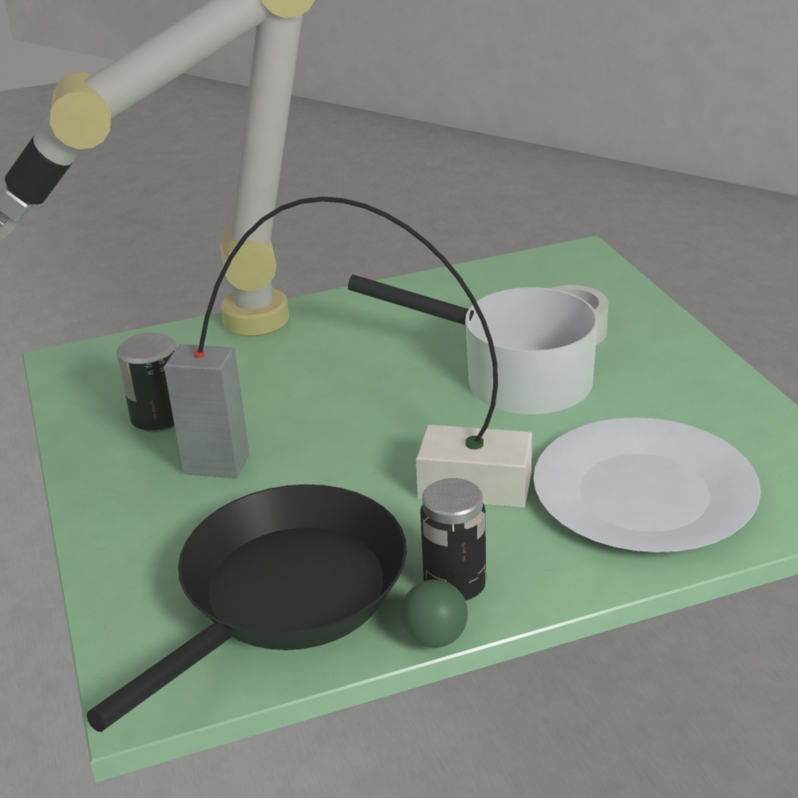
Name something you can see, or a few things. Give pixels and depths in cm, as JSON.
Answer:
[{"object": "pot", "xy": [517, 329], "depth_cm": 165.5}, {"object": "ball", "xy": [434, 614], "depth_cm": 115.8}]

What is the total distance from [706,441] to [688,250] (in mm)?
2432

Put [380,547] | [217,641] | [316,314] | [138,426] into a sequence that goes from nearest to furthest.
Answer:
[217,641]
[380,547]
[138,426]
[316,314]

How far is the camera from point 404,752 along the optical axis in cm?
214.9

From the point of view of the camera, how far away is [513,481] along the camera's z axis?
4.455 ft

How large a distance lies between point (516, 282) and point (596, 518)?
1.930ft

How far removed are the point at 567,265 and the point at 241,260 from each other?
1.726 feet

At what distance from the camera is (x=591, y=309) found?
61.67 inches

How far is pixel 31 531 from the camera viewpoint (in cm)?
273.1

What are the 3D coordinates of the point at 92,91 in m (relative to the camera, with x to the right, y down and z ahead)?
(-0.379, -0.380, 1.484)

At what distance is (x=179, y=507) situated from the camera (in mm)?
1410

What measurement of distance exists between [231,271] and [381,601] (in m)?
0.646

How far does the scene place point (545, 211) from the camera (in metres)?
4.056

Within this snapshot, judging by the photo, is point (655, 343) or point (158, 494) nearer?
point (158, 494)

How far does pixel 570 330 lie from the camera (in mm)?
1628

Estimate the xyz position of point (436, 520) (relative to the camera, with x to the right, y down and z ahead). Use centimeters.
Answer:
(3.7, 12.1, 119.5)

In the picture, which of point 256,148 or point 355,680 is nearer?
point 355,680

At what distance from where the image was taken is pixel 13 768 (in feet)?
7.086
